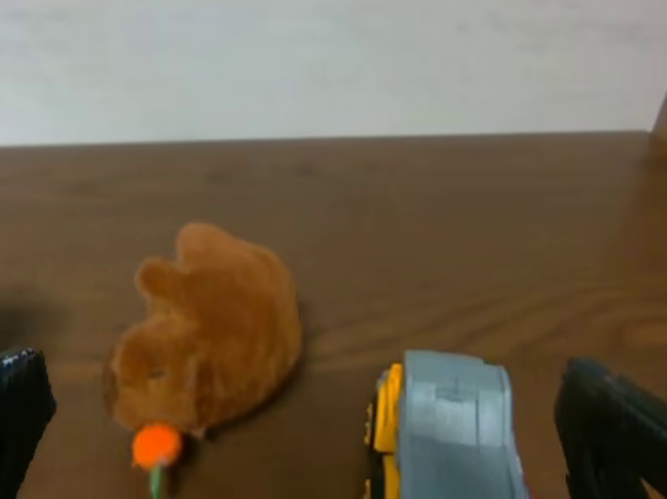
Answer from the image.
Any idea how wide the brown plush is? Close to 8.7 centimetres.
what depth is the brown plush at Close to 26.3 centimetres.
